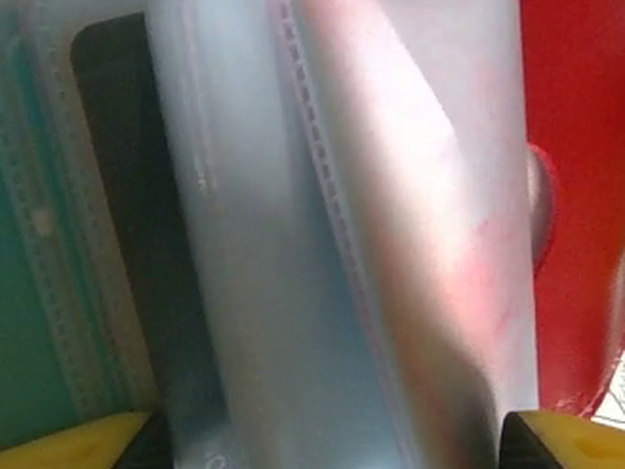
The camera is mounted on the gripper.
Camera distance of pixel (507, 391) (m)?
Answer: approx. 0.109 metres
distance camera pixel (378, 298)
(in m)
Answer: approx. 0.089 metres
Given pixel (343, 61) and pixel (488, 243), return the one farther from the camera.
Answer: pixel (488, 243)
